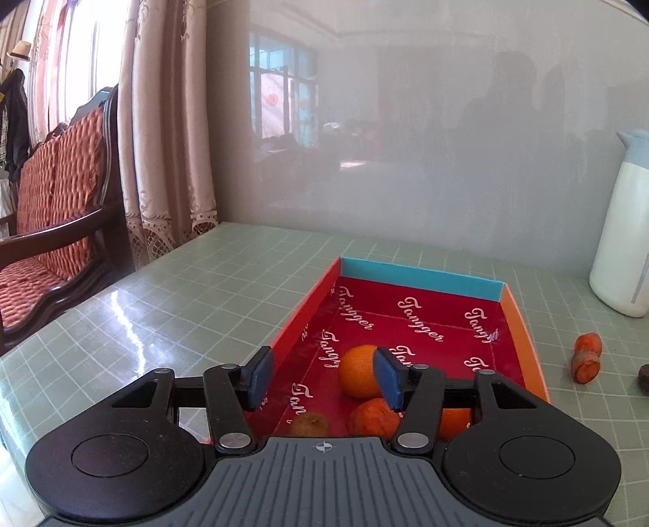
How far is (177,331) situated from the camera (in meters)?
0.28

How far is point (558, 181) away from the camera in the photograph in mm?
357

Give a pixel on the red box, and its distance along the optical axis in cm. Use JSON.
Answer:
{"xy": [521, 324], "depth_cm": 19.3}

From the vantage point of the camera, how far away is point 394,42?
37.3 centimetres

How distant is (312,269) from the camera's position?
0.40m

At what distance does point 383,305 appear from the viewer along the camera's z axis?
299mm

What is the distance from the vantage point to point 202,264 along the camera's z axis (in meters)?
0.42

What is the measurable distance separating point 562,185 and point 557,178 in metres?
0.01

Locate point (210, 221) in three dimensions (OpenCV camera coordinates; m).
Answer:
(-0.242, -0.125, 0.606)

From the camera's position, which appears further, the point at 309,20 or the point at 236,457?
the point at 309,20

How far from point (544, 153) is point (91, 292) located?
3.168ft

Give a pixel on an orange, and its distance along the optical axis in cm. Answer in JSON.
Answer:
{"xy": [357, 375], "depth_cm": 20.2}

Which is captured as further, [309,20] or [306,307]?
[309,20]

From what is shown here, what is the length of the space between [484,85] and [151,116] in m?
0.59

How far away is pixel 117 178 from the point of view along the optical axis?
58.0 centimetres

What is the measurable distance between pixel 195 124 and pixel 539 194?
25.11 inches

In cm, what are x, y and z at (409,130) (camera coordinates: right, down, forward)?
(13.7, -24.2, 43.3)

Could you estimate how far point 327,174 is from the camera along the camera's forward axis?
52.2cm

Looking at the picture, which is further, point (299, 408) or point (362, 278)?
point (362, 278)
